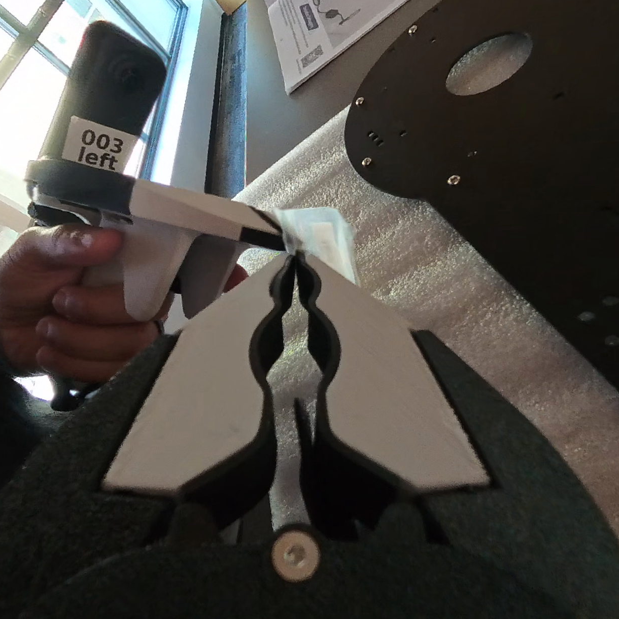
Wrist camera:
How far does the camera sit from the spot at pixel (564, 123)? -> 16.2 centimeters.
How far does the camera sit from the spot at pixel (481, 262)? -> 16.5 centimeters.
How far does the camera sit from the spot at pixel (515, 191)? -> 16.1 centimeters.
